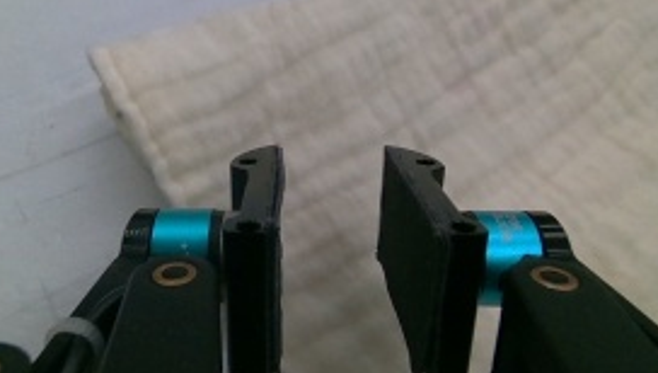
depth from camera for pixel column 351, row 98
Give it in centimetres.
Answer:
14.9cm.
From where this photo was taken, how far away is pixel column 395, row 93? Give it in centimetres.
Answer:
15.3cm.
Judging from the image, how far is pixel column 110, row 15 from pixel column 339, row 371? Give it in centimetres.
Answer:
11.9cm.
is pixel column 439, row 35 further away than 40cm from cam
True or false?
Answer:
False.
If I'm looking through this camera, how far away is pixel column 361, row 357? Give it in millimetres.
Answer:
114mm.
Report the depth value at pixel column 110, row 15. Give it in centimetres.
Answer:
15.0cm.
